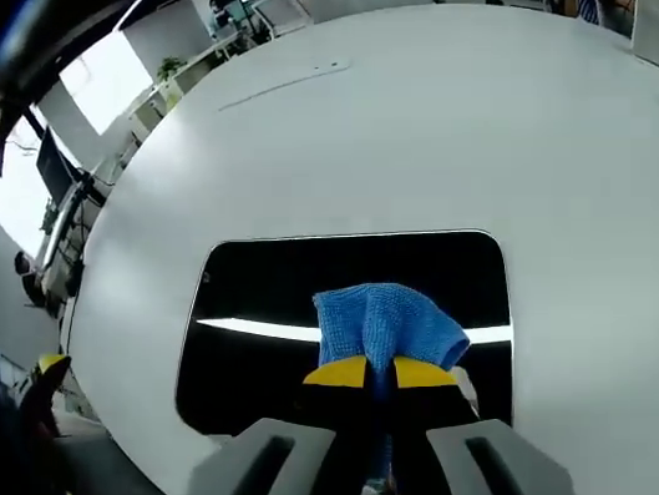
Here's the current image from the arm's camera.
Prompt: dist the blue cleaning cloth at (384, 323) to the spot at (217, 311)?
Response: 139 millimeters.

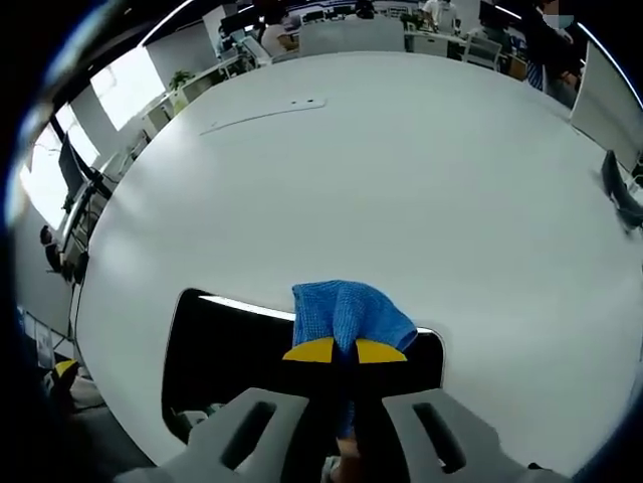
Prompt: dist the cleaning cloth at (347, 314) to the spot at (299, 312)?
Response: 28 millimeters.

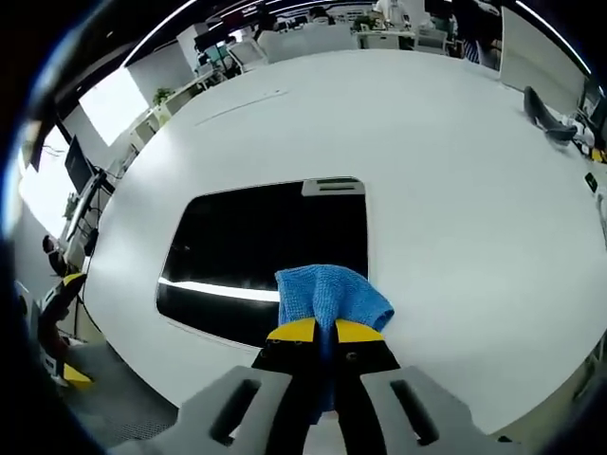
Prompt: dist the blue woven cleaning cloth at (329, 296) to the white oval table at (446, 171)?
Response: 191 millimeters.

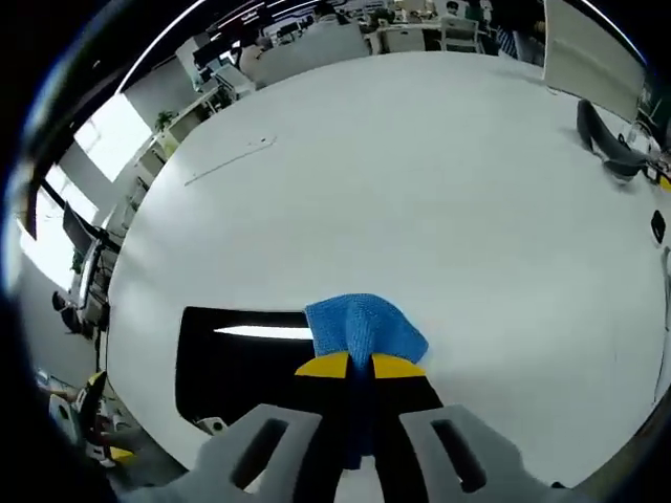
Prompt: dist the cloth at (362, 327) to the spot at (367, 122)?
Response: 345 millimeters.

